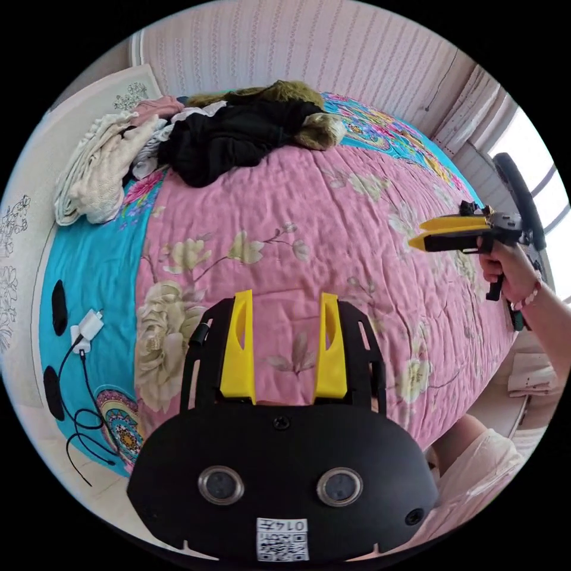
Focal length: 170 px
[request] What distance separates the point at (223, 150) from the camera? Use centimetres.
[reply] I'd say 25 centimetres.
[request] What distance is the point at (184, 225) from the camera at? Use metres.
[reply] It's roughly 0.24 metres from the lens.
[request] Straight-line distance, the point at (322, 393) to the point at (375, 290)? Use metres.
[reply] Best guess: 0.22 metres.
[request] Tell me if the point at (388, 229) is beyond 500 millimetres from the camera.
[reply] No
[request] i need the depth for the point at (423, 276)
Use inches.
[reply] Estimated at 11 inches.
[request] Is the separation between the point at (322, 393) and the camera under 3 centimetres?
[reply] No
